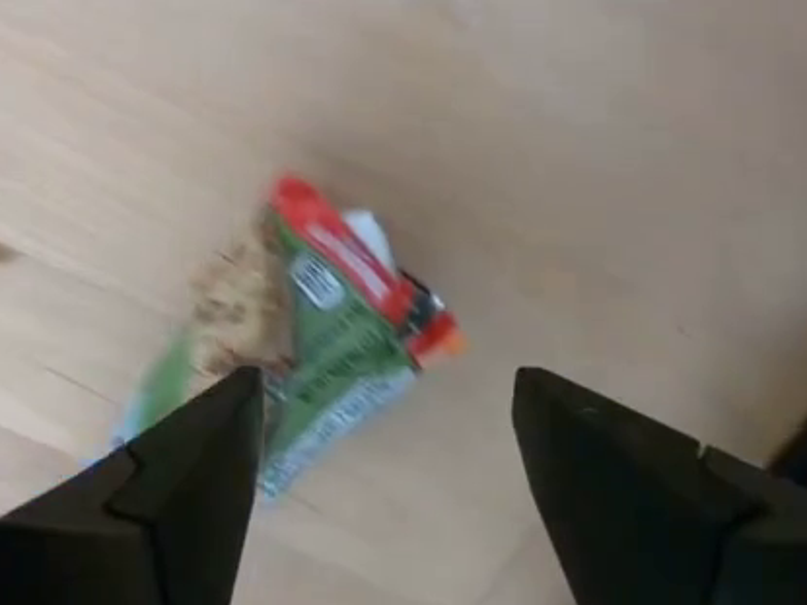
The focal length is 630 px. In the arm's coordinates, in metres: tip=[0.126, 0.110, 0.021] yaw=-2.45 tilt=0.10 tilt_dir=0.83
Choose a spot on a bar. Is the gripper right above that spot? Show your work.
Bar: at (327, 351)
Spot straight below the gripper: (392, 348)
Gap right in the image ≈ -0.013 m
Gap up in the image ≈ -0.002 m
Image right, in the arm's axes = (cos(yaw), sin(yaw)) = (cos(-2.45), sin(-2.45)) = (-0.770, -0.638)
Image up, in the arm's axes = (-sin(yaw), cos(yaw)) = (0.638, -0.770)
Move = gap right · image right + gap up · image up = -0.013 · (-0.770, -0.638) + (-0.002) · (0.638, -0.770) = (0.009, 0.010) m
Goal = tip + move = (0.126, 0.110) + (0.009, 0.010) = (0.135, 0.120) m
Distance to move = √(0.009² + 0.010²) = 0.013 m
Lined up (within 0.02 m)? 0.013 < 0.02, so yes
